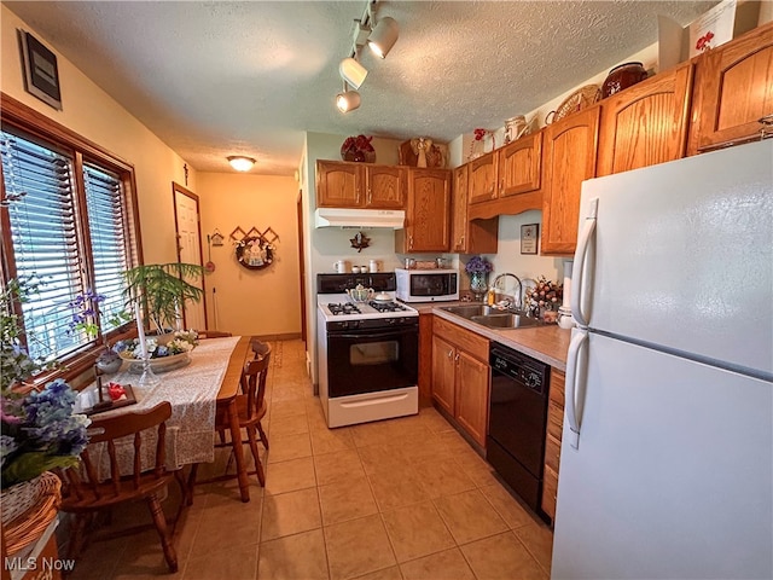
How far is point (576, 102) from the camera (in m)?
1.967
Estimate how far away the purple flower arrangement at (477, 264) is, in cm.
307.6
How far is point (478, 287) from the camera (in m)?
3.121
